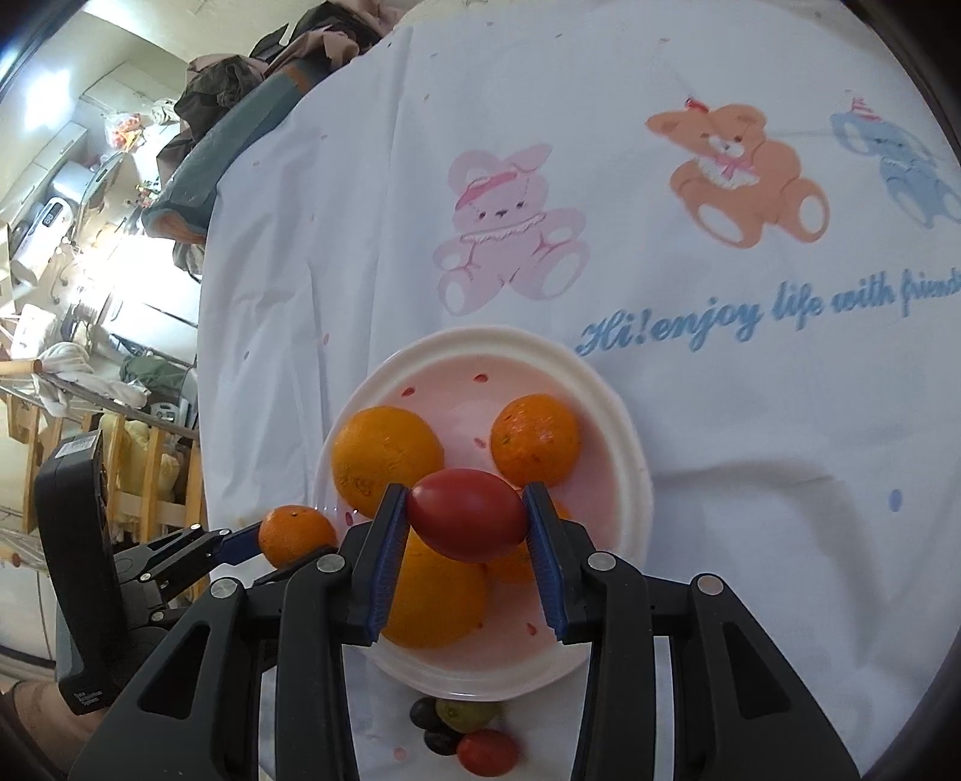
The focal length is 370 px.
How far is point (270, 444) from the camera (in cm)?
27.4
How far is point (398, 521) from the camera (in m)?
0.099
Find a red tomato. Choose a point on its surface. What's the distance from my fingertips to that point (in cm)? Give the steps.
Where the fingertips would meet: at (469, 502), depth ~ 12.9 cm
Red tomato: at (465, 513), depth ~ 10.3 cm
Forward = object depth - fingertip depth = 10.3 - 12.9 = -2.6 cm
Right of the fingertips ~ -0.1 cm
Down from the fingertips ~ -0.4 cm
Straight-line distance = sqrt(forward**2 + right**2 + down**2) = sqrt((-2.6)**2 + (-0.1)**2 + (-0.4)**2) = 2.6 cm
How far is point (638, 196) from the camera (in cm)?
17.9
